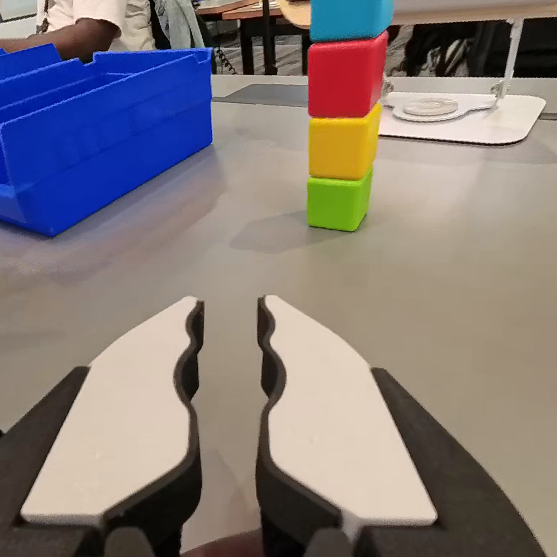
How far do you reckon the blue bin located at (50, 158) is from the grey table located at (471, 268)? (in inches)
13.7 inches
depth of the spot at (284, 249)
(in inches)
12.5 inches
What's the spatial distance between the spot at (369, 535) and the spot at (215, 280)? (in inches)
9.5 inches
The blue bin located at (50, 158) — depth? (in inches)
13.3 inches
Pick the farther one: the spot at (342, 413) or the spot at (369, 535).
The spot at (342, 413)
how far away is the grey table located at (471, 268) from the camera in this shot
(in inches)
11.2 inches
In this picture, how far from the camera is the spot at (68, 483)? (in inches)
2.3 inches
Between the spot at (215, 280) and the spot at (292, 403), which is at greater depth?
The spot at (215, 280)
